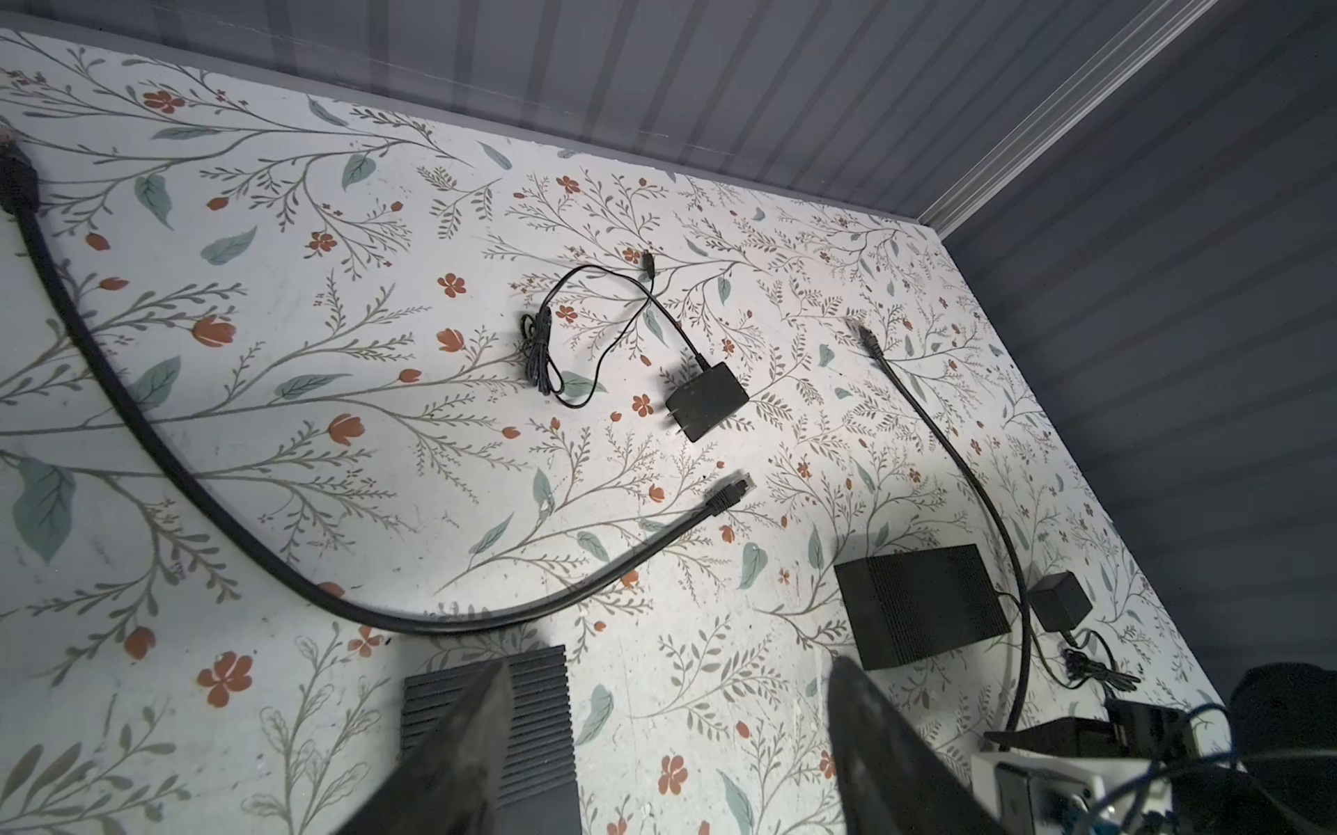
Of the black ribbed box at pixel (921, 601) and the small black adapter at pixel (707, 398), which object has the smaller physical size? The small black adapter.
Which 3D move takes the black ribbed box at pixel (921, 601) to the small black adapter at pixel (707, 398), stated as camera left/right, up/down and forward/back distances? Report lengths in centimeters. 15.4 cm to the left, 13.6 cm up, 1.0 cm back.
